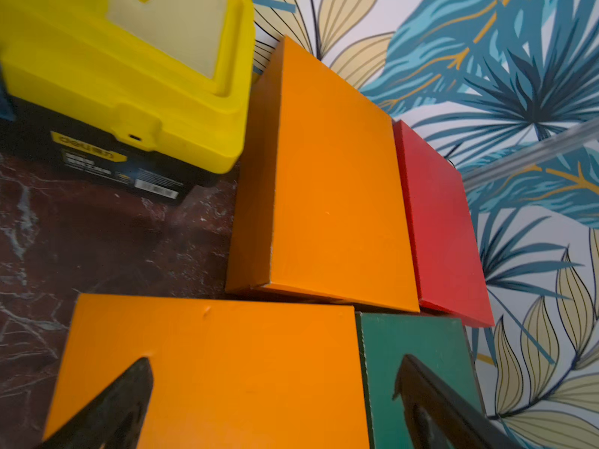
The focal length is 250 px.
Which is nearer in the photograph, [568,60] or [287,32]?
[287,32]

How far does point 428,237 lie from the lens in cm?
45.1

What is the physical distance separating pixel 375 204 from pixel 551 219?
0.560 m

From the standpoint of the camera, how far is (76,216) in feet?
0.784

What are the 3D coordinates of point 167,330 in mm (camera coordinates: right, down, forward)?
(-91, 68, 165)

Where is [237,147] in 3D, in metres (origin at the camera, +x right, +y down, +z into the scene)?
(-0.051, -0.058, 0.199)

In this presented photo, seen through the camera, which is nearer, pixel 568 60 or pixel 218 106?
pixel 218 106

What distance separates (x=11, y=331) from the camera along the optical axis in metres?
0.190

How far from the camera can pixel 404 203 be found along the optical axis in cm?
45.6

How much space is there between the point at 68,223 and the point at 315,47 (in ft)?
1.348

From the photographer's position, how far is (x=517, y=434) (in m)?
0.633

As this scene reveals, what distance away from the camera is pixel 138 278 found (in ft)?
0.854

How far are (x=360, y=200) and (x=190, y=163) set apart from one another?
23.5 centimetres

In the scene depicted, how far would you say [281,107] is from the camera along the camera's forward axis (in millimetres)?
307

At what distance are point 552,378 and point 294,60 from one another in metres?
0.809

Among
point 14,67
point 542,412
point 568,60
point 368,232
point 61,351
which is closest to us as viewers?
point 14,67

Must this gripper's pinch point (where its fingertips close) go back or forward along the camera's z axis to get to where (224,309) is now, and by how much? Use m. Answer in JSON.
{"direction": "forward", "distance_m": 0.099}

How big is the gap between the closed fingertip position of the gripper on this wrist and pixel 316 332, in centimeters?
15.9

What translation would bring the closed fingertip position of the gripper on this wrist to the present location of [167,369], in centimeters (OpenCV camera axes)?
(-7.8, 3.9, 6.3)

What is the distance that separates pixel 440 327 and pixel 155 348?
0.383 m

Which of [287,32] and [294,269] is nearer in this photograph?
[294,269]

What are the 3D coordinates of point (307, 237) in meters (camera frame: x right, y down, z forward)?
(0.007, 0.013, 0.275)

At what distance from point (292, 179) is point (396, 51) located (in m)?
0.313

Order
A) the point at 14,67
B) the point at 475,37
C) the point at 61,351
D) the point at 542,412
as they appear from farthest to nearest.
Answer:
the point at 542,412 → the point at 475,37 → the point at 61,351 → the point at 14,67

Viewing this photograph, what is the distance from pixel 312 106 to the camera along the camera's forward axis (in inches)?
13.71

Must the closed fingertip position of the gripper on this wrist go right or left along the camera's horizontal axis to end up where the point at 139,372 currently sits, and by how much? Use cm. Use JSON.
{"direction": "left", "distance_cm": 4.5}

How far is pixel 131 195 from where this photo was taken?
27.8 cm
